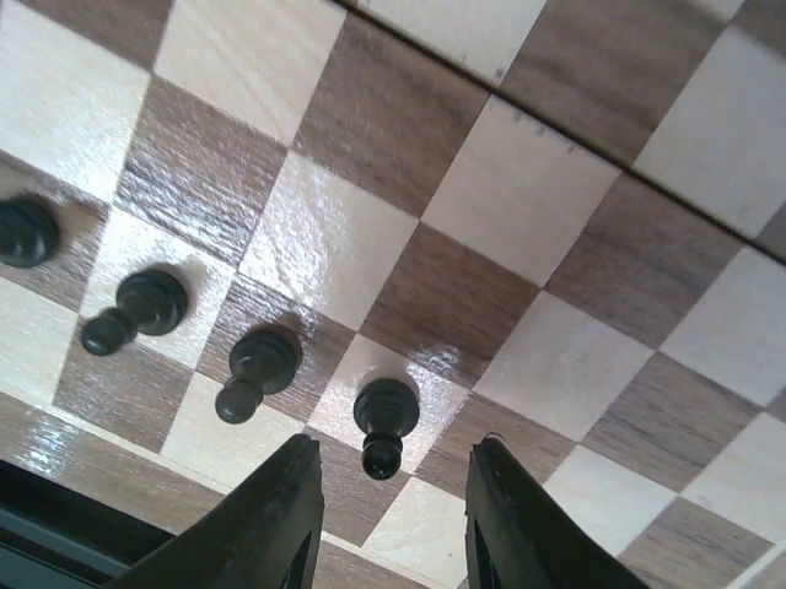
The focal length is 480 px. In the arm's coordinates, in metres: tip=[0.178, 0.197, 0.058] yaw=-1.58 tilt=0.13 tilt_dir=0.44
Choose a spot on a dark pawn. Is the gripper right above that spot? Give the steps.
Dark pawn: at (386, 404)
Where the gripper would land: (400, 452)
Error right in the picture: about -0.004 m
Error up in the picture: about 0.003 m
Picture right, in the arm's axes = (cos(yaw), sin(yaw)) = (cos(-1.58), sin(-1.58)) = (-0.009, -1.000)
Picture up, in the arm's axes = (-sin(yaw), cos(yaw)) = (1.000, -0.009)
Move = error right * picture right + error up * picture up = -0.004 * (-0.009, -1.000) + 0.003 * (1.000, -0.009) = (0.003, 0.004) m
New position = tip + move = (0.178, 0.197) + (0.003, 0.004) = (0.181, 0.201) m
Distance to move = sqrt(0.003^2 + 0.004^2) = 0.005 m
Lined up (within 0.02 m)? 0.005 < 0.02, so yes
